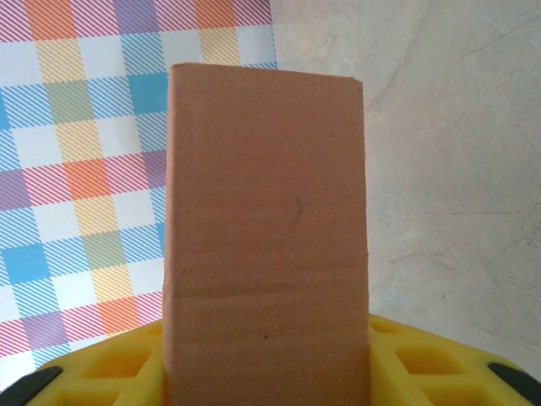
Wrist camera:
point-to-point distance the surface at (354, 312)–the surface at (75, 377) - 0.06 metres
measured depth of the surface at (102, 370) - 0.07 metres
the surface at (186, 13) distance from viewpoint - 0.75 metres
measured depth of the surface at (323, 117) - 0.07 metres
viewer distance to the surface at (28, 302) - 0.77 metres
the surface at (354, 312) depth (from camera) - 0.07 metres
nearer the camera, the surface at (116, 319) or the surface at (75, 377) - the surface at (75, 377)
